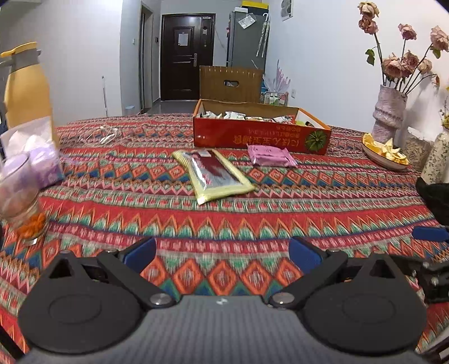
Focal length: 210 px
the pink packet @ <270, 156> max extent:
3.6 in
